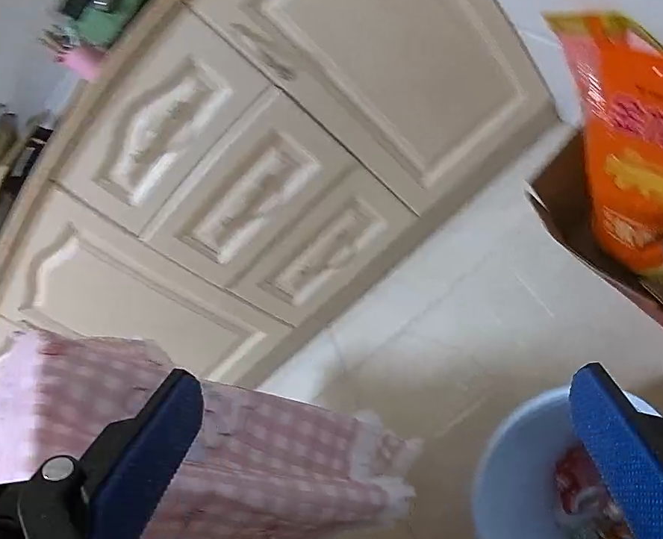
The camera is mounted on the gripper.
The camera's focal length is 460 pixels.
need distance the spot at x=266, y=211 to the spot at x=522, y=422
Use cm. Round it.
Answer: 62 centimetres
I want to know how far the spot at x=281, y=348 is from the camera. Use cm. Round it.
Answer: 117 centimetres
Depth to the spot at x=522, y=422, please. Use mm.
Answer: 491 millimetres
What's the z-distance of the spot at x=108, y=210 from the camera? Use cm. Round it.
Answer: 81 centimetres
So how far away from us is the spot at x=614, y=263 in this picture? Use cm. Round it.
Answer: 64 centimetres
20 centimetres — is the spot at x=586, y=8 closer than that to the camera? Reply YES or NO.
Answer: NO
